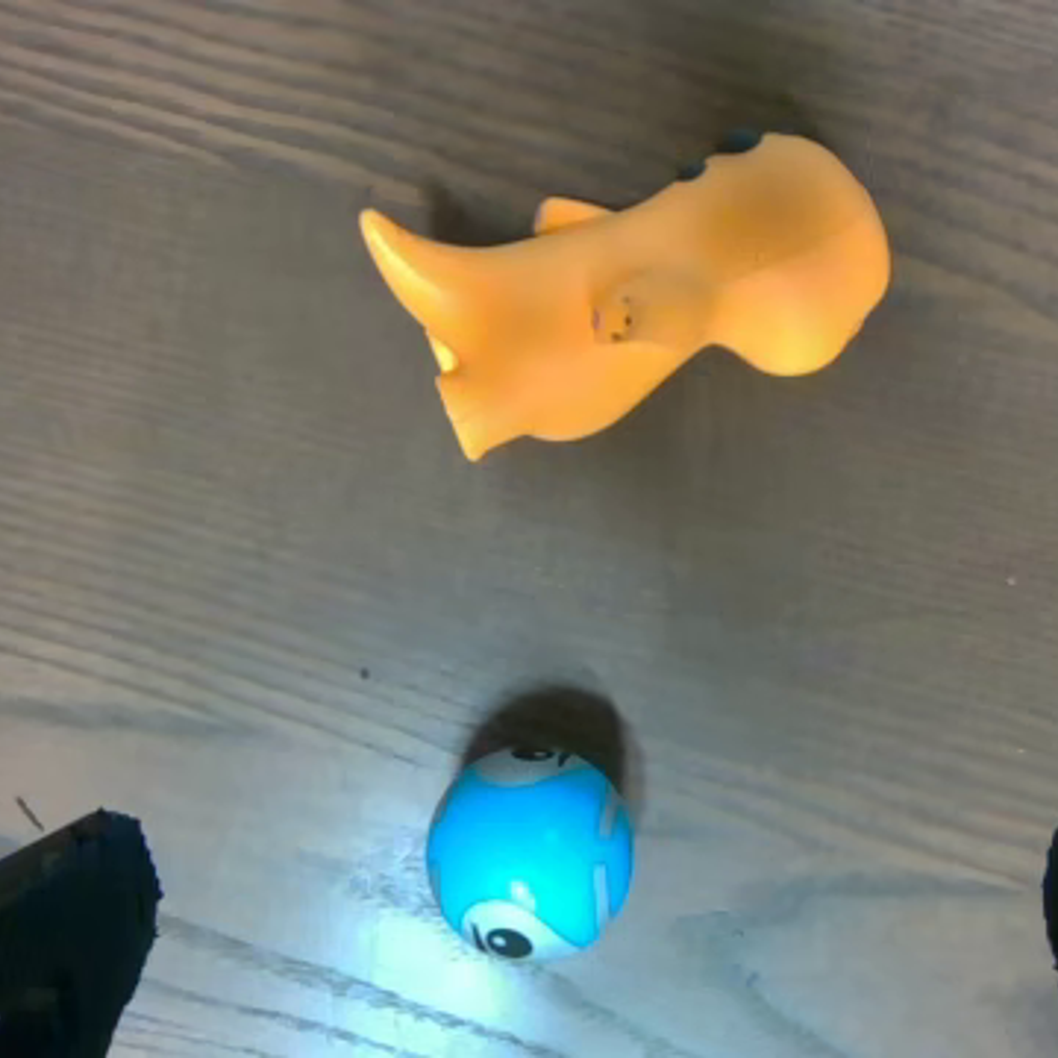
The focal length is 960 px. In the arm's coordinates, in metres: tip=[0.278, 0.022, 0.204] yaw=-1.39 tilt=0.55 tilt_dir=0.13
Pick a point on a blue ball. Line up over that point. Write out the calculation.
Blue ball: pixel (533, 833)
Going straight down, the gripper lands at: (563, 693)
Gap right in the picture ≈ -0.008 m
Gap up in the picture ≈ -0.032 m
Picture right, in the arm's axes = (cos(yaw), sin(yaw)) = (cos(-1.39), sin(-1.39)) = (0.180, -0.984)
Picture up, in the arm's axes = (-sin(yaw), cos(yaw)) = (0.984, 0.180)
Move = gap right × picture right + gap up × picture up = -0.008 × (0.180, -0.984) + (-0.032) × (0.984, 0.180) = (-0.033, 0.002) m
New position = tip + move = (0.278, 0.022) + (-0.033, 0.002) = (0.245, 0.024) m
Distance to move = √((-0.033)² + 0.002²) = 0.033 m
Already lined up (within 0.02 m)? 0.033 ≥ 0.02, so no
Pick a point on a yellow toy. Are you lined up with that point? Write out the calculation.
Yellow toy: pixel (742, 265)
Going straight down, the gripper lands at: (563, 693)
Gap right in the picture ≈ 0.047 m
Gap up in the picture ≈ 0.119 m
Picture right, in the arm's axes = (cos(yaw), sin(yaw)) = (cos(-1.39), sin(-1.39)) = (0.180, -0.984)
Picture up, in the arm's axes = (-sin(yaw), cos(yaw)) = (0.984, 0.180)
Move = gap right × picture right + gap up × picture up = 0.047 × (0.180, -0.984) + 0.119 × (0.984, 0.180) = (0.126, -0.025) m
New position = tip + move = (0.278, 0.022) + (0.126, -0.025) = (0.404, -0.003) m
Distance to move = √(0.126² + (-0.025)²) = 0.128 m
Lined up (within 0.02 m)? 0.128 ≥ 0.02, so no
